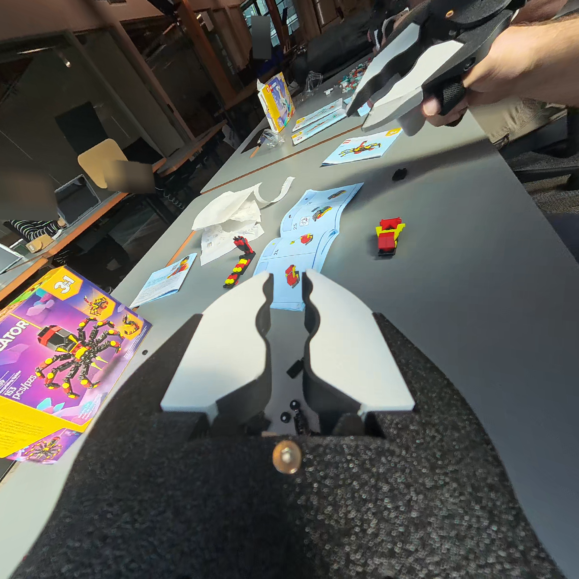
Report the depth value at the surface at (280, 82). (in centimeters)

Its depth is about 94.3 cm.

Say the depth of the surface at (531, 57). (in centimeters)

Approximately 22.7 cm.

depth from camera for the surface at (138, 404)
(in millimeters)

Around 62 mm.

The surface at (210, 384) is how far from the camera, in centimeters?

Estimated at 6.7 cm.

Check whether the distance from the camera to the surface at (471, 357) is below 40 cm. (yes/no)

Yes.

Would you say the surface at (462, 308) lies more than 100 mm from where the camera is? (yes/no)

Yes.

